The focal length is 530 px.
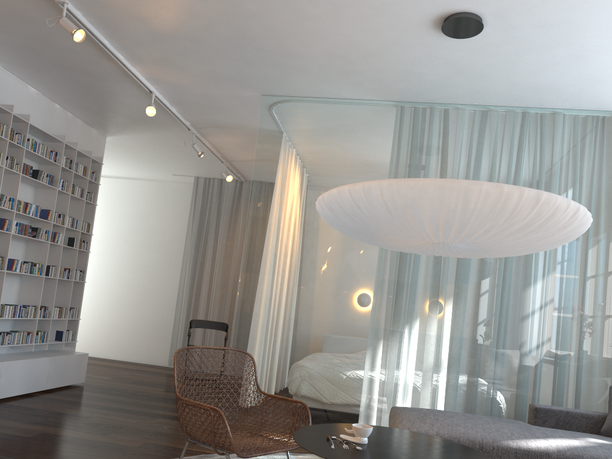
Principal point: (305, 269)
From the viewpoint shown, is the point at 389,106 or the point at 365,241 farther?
the point at 389,106

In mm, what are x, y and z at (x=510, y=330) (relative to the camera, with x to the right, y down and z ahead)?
(1540, 459, 3977)

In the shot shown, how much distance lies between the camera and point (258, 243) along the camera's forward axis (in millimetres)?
4336

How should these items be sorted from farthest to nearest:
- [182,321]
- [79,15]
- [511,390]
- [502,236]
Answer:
1. [182,321]
2. [511,390]
3. [79,15]
4. [502,236]

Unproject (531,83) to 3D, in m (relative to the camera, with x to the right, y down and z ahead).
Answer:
(1.59, -1.31, 3.75)

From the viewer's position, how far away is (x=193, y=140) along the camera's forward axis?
5.54 m

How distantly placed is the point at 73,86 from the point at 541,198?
4.17 m

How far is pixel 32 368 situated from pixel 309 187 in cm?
296

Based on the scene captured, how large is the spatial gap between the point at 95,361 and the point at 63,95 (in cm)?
393

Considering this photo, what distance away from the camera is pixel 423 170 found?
4193 mm

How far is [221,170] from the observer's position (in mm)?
7142

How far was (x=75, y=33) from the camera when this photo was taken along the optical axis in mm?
3226

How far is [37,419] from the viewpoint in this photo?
12.9ft

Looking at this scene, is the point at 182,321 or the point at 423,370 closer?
the point at 423,370

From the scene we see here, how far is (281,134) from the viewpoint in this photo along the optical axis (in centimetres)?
440

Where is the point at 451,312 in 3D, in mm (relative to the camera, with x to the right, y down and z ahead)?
(1117, 335, 4055)

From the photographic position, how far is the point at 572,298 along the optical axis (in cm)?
393

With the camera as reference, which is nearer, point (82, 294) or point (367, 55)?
point (367, 55)

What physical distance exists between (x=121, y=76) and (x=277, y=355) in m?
2.65

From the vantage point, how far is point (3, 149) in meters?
4.35

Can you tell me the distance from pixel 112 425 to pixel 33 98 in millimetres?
3115

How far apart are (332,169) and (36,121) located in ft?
9.53

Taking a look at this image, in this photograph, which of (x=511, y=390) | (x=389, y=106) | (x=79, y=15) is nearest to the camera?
(x=79, y=15)
